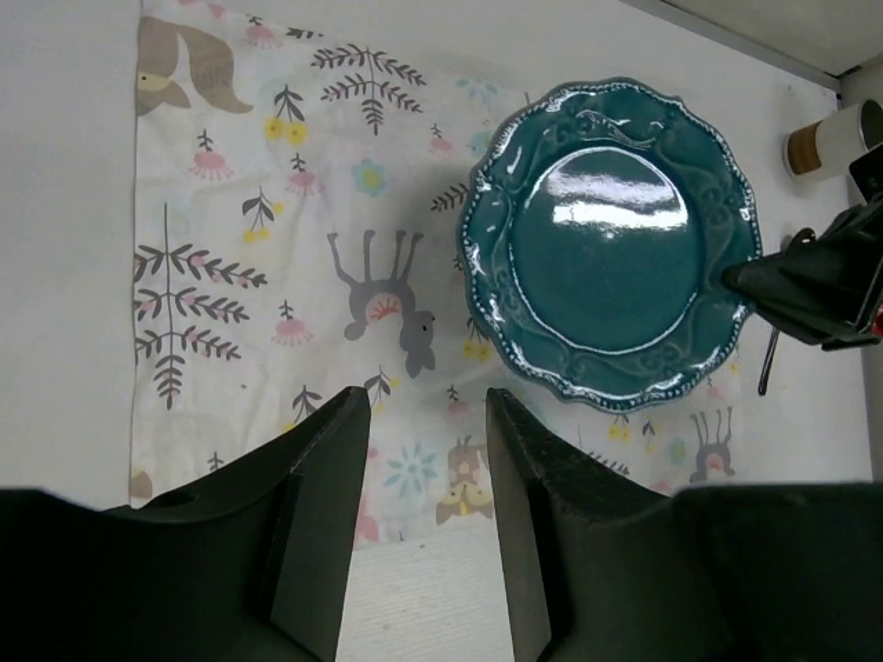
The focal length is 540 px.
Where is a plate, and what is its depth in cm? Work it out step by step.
Pixel: (609, 210)
Endpoints: (572, 401), (648, 87)
Span in pixels = √((648 − 572)² + (401 − 87)²) = 323 px
Physical span ≈ 20.0 cm
Depth = focal length × physical span / span in pixels = 540 × 20.0 / 323 = 33.4 cm
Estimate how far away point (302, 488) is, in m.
0.084
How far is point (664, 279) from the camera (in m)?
0.350
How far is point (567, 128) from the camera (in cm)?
32.8
